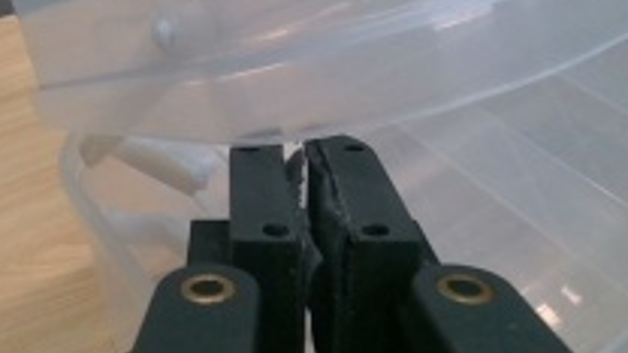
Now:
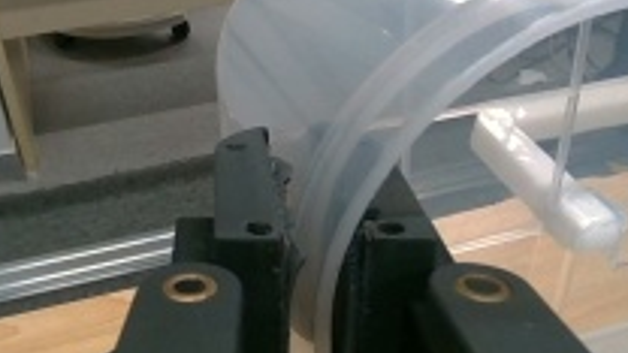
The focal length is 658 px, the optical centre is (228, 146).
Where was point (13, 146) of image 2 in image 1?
out of view
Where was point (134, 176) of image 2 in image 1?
out of view
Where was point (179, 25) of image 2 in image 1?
out of view
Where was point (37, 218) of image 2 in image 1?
out of view
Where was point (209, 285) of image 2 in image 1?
on the gripper
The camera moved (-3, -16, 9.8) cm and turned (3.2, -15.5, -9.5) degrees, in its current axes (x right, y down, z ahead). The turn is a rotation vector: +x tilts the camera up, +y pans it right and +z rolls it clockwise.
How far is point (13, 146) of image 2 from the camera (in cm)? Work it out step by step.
Match in image 1: out of view, so can't triangulate
Estimated depth: about 139.3 cm
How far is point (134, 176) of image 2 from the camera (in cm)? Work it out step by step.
Match in image 1: out of view, so can't triangulate
Estimated depth: about 143.0 cm
